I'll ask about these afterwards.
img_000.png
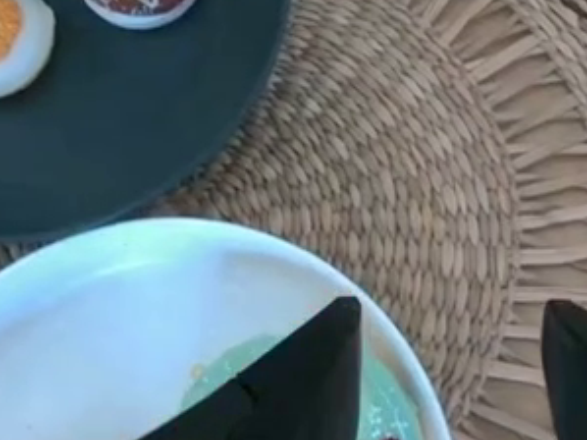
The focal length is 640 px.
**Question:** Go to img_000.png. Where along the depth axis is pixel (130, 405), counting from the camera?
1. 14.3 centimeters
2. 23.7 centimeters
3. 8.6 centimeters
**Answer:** 2. 23.7 centimeters

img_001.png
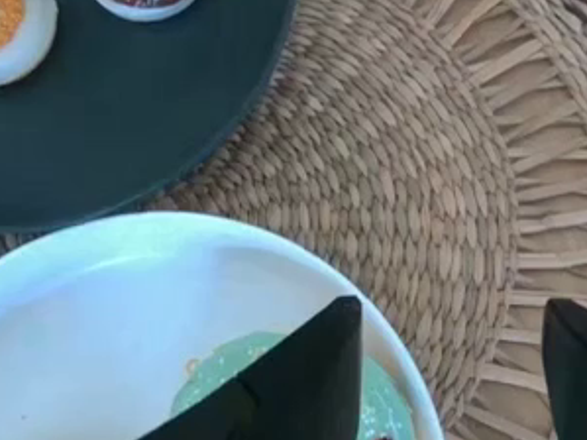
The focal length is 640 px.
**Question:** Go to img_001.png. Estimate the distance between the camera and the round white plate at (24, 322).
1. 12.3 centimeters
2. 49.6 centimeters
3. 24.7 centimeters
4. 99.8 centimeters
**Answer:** 3. 24.7 centimeters

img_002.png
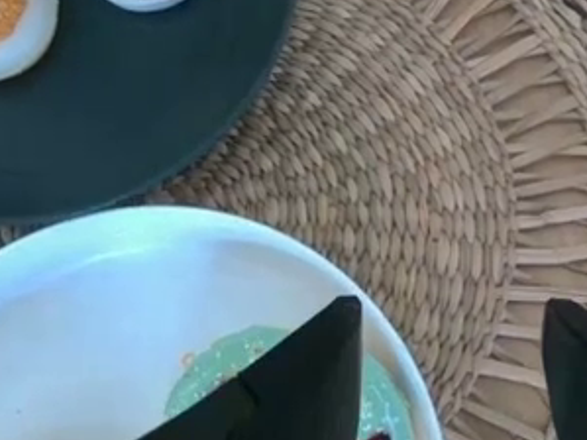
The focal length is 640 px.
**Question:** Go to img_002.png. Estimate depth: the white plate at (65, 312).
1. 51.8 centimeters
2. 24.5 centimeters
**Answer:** 2. 24.5 centimeters

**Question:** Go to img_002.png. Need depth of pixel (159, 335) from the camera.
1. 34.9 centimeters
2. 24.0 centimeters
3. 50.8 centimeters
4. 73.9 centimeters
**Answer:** 2. 24.0 centimeters

